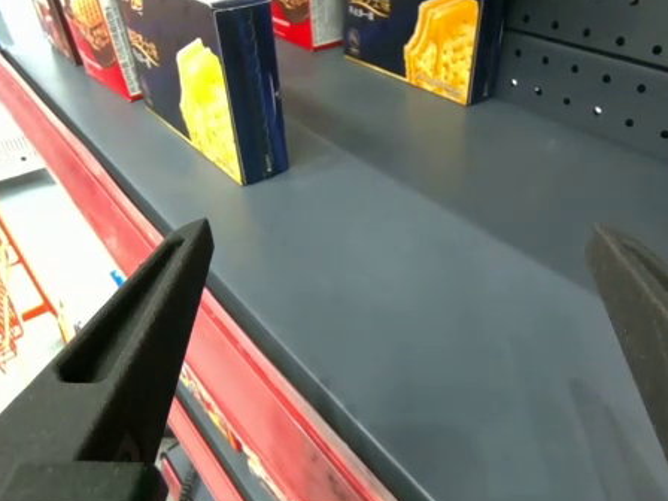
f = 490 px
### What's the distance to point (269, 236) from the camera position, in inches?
I'd say 11.6 in.

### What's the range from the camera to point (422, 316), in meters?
Roughly 0.239 m from the viewpoint.

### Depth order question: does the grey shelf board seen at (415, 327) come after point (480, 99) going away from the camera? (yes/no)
No

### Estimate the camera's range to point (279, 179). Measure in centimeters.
Close to 34.0 cm.

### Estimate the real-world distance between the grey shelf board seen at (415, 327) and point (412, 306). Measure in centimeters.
Roughly 1.4 cm in a straight line.

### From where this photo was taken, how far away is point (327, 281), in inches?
10.3 in.

